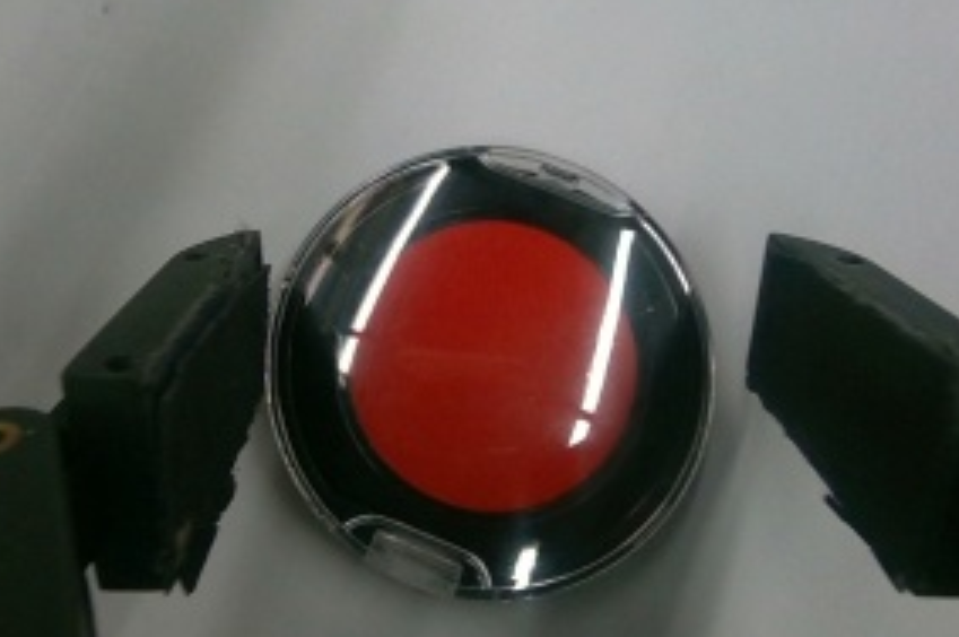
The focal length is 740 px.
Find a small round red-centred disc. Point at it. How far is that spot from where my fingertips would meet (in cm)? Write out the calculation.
Where the fingertips would meet: at (510, 283), depth ≈ 11.4 cm
Small round red-centred disc: at (489, 391), depth ≈ 9.0 cm
Forward = object depth - fingertip depth = 9.0 - 11.4 = -2.4 cm
Right of the fingertips ≈ -0.4 cm
Down from the fingertips ≈ 1.2 cm
Distance = √(forward² + right² + down²) = √((-2.4)² + (-0.4)² + 1.2²) = 2.7 cm
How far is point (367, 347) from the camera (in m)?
0.092
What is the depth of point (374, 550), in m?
0.086
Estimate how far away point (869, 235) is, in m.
0.121
